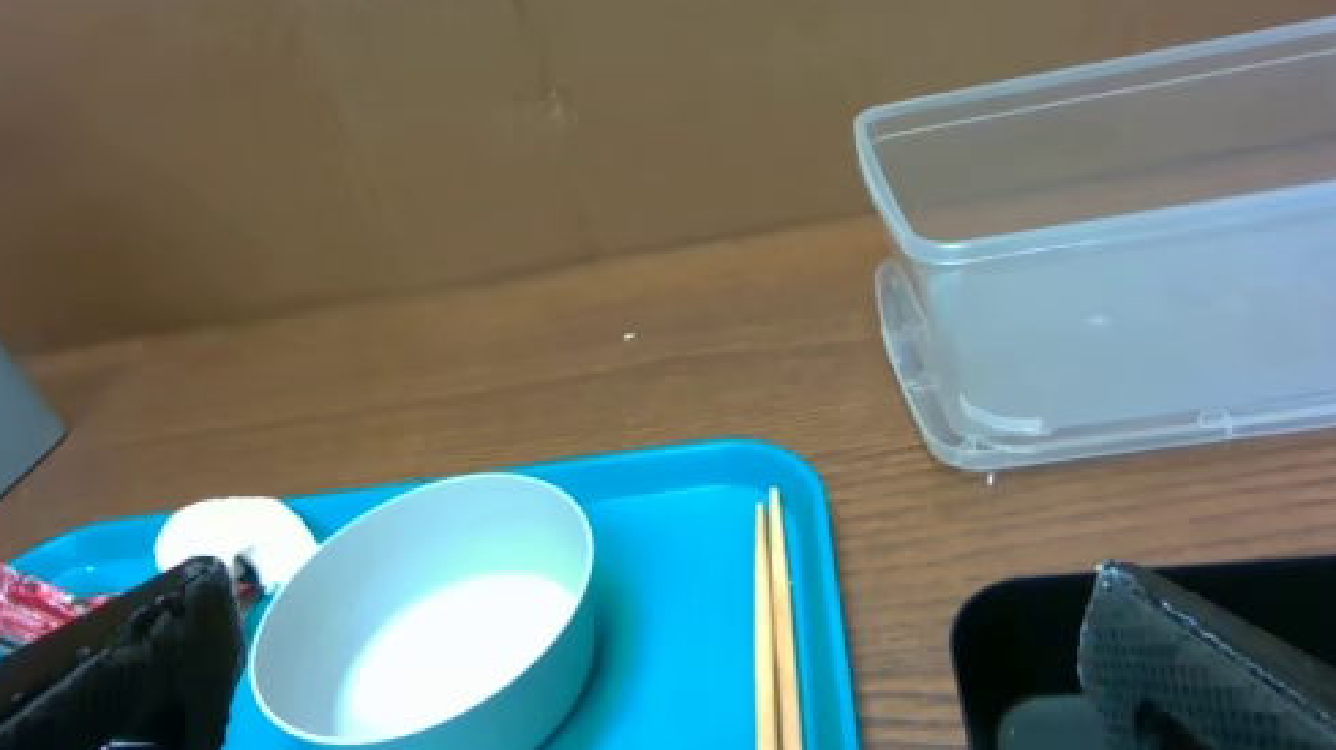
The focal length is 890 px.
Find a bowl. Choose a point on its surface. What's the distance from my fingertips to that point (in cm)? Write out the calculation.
Where the fingertips would meet: pixel (655, 608), depth: about 9.5 cm
Bowl: pixel (421, 658), depth: about 33.7 cm
Ahead = object depth - fingertip depth = 33.7 - 9.5 = 24.2 cm
Right of the fingertips: about -9.0 cm
Down from the fingertips: about 10.9 cm
Total distance = sqrt(ahead^2 + right^2 + down^2) = sqrt(24.2^2 + (-9.0)^2 + 10.9^2) = 28.0 cm
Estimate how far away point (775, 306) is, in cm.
53.8
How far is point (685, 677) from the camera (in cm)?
30.9
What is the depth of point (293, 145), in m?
0.639
